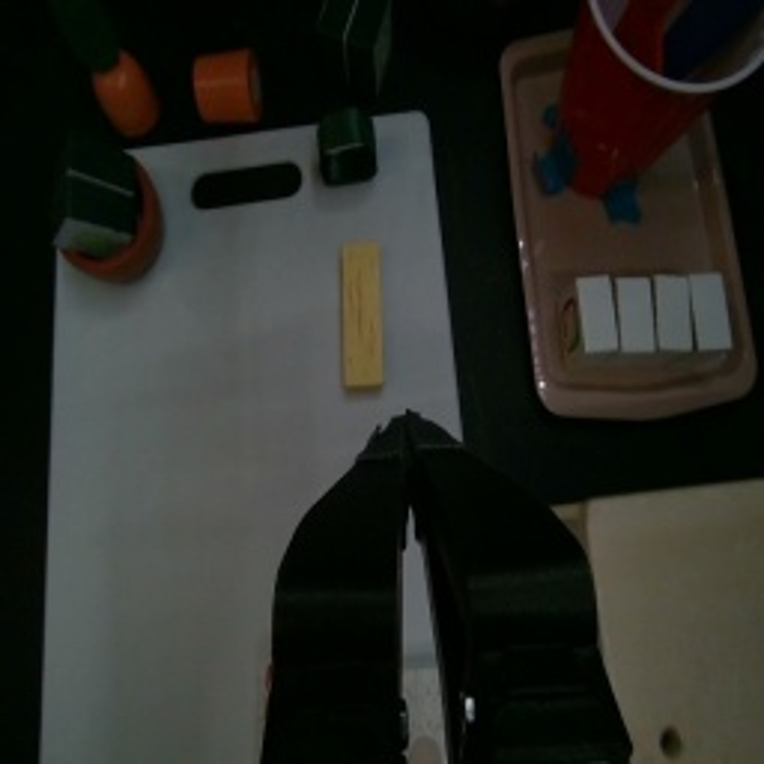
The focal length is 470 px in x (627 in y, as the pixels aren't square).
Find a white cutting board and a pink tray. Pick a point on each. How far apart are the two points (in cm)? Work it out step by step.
White cutting board: at (204, 407), depth ≈ 31.8 cm
Pink tray: at (684, 228), depth ≈ 34.1 cm
Difference across the image ≈ 35.7 cm
Depth difference = 34.1 − 31.8 = 2.3 cm
Straight-line distance = √(difference across the image² + depth difference²) = √(35.7² + 2.3²) = 35.8 cm
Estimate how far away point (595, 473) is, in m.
0.313
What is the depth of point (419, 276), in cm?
33.7
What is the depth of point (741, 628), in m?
0.195
